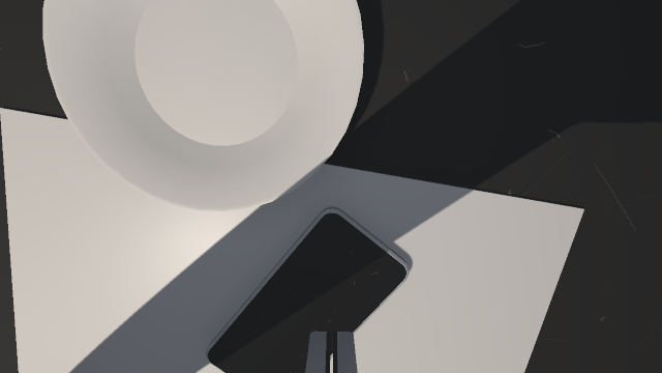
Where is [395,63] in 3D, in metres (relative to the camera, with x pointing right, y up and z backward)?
(0.038, 0.072, -0.186)

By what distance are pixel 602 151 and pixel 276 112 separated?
0.198 m

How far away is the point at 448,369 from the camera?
0.751 feet

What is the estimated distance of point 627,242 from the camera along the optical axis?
0.205 metres

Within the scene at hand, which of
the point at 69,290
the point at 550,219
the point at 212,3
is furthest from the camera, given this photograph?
the point at 69,290

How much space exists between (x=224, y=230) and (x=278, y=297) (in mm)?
57

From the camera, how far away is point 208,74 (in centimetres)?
18.6

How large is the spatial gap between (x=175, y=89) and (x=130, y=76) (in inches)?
1.03

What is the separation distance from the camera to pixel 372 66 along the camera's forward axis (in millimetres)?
187

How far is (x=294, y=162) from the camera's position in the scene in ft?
0.597

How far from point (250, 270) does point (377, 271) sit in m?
0.086

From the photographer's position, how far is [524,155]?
0.195m

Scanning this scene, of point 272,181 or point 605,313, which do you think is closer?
point 272,181

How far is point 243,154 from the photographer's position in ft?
0.631

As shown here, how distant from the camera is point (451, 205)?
0.662ft

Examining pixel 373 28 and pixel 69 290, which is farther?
pixel 69 290

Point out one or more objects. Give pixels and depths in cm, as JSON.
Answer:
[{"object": "plate", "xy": [207, 91], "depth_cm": 18.8}, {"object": "phone", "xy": [309, 296], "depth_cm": 21.1}]

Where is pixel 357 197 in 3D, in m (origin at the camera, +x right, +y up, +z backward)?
(0.017, -0.007, -0.203)
